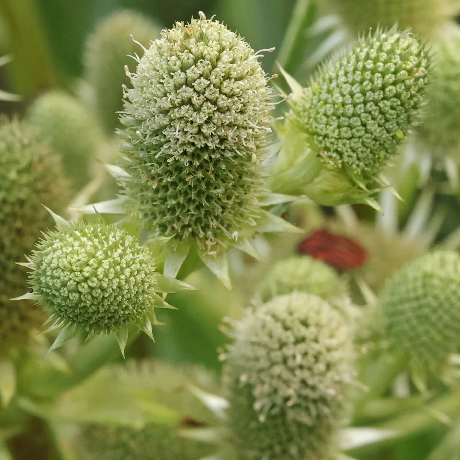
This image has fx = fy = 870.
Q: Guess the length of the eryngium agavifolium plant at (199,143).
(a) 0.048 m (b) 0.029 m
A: (a) 0.048 m
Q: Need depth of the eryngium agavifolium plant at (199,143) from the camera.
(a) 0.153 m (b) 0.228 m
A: (a) 0.153 m
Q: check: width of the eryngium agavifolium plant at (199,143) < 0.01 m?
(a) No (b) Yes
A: (a) No
